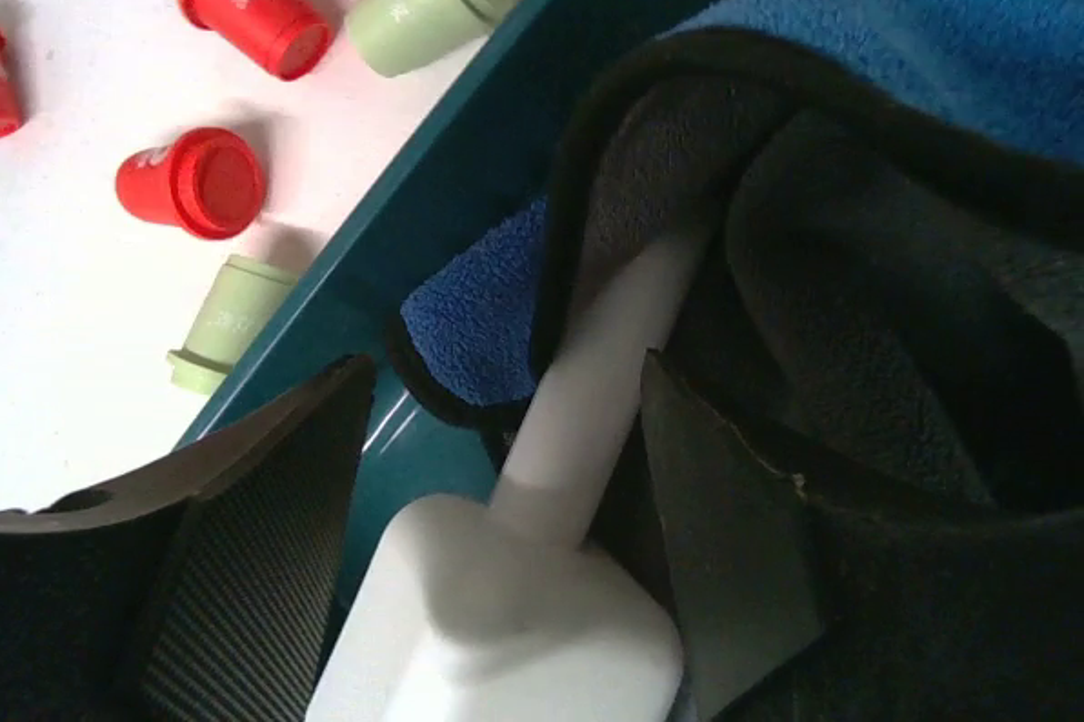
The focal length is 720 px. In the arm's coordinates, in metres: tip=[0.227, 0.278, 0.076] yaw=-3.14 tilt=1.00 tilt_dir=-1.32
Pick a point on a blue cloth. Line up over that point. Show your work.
Blue cloth: pixel (972, 40)
Where the gripper would land: (524, 371)
Offset right in the picture ≈ 0.086 m
Offset up in the picture ≈ 0.051 m
Picture right, in the arm's axes = (cos(yaw), sin(yaw)) = (cos(-3.14), sin(-3.14)) = (-1.000, -0.002)
Picture up, in the arm's axes = (-sin(yaw), cos(yaw)) = (0.002, -1.000)
Move = offset right · picture right + offset up · picture up = 0.086 · (-1.000, -0.002) + 0.051 · (0.002, -1.000) = (-0.086, -0.051) m
New position = tip + move = (0.227, 0.278) + (-0.086, -0.051) = (0.141, 0.227) m
Distance to move = √((-0.086)² + (-0.051)²) = 0.100 m
Already lined up (within 0.02 m)? 0.100 ≥ 0.02, so no
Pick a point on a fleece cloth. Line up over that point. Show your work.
Fleece cloth: pixel (868, 126)
Where the gripper would land: (524, 371)
Offset right in the picture ≈ 0.069 m
Offset up in the picture ≈ 0.033 m
Picture right, in the arm's axes = (cos(yaw), sin(yaw)) = (cos(-3.14), sin(-3.14)) = (-1.000, -0.002)
Picture up, in the arm's axes = (-sin(yaw), cos(yaw)) = (0.002, -1.000)
Move = offset right · picture right + offset up · picture up = 0.069 · (-1.000, -0.002) + 0.033 · (0.002, -1.000) = (-0.069, -0.033) m
New position = tip + move = (0.227, 0.278) + (-0.069, -0.033) = (0.158, 0.245) m
Distance to move = √((-0.069)² + (-0.033)²) = 0.076 m
Already lined up (within 0.02 m)? 0.076 ≥ 0.02, so no
